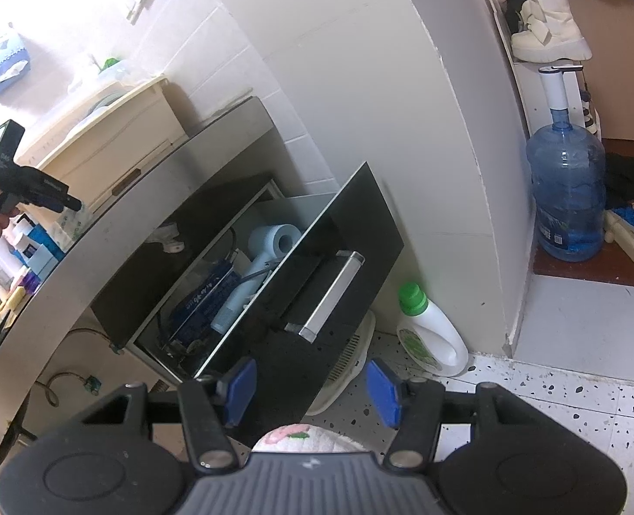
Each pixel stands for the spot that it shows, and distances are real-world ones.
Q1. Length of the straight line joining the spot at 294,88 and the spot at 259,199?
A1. About 0.250 meters, straight-line.

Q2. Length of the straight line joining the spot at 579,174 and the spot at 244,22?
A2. About 0.848 meters, straight-line.

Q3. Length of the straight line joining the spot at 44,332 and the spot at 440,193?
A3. About 0.613 meters, straight-line.

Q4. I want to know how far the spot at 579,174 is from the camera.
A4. It's 0.625 meters away.

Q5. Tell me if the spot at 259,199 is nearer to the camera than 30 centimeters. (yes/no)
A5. No

